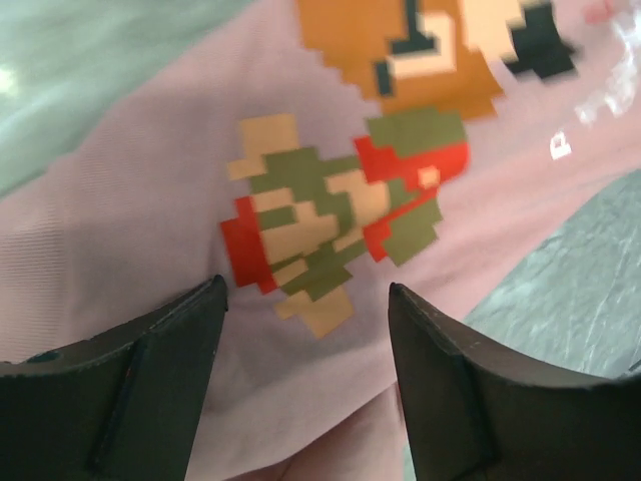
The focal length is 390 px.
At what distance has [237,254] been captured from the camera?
148 mm

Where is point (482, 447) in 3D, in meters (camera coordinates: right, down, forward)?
(0.027, 0.034, 0.065)

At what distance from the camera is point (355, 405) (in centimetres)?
18.1

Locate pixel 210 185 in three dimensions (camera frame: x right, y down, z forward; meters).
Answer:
(-0.039, -0.020, 0.140)

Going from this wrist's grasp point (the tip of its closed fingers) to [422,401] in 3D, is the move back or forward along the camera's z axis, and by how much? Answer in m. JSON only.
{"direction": "back", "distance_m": 0.050}

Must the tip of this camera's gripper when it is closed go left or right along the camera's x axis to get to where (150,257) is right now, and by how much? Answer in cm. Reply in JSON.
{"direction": "left", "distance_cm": 5.2}

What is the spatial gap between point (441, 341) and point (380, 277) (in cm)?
8.8

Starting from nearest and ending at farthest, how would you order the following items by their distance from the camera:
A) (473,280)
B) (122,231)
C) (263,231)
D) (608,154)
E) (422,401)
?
1. (422,401)
2. (122,231)
3. (263,231)
4. (473,280)
5. (608,154)

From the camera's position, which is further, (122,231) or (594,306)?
(594,306)

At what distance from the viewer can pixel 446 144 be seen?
7.21 inches

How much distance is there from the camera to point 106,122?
0.121 meters

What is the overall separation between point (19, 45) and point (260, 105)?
2.80 inches

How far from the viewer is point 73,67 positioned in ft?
0.381

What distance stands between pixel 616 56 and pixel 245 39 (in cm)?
22.2

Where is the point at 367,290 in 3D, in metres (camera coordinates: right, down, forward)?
(0.021, 0.021, 0.175)

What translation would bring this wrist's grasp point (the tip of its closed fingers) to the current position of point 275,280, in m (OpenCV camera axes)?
(-0.011, -0.003, 0.008)

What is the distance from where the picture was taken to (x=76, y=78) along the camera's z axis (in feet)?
0.384

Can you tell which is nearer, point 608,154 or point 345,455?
point 345,455

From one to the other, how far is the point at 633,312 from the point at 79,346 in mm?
512

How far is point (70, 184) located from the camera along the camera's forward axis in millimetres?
121

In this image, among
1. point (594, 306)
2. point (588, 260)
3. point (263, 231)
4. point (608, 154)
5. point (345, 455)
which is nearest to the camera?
point (263, 231)

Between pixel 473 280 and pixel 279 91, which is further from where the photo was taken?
pixel 473 280

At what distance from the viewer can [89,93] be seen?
120 mm

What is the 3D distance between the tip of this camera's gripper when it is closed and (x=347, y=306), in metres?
0.031

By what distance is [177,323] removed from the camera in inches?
4.12

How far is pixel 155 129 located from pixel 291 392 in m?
0.118

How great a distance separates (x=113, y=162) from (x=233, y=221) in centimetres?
4.4
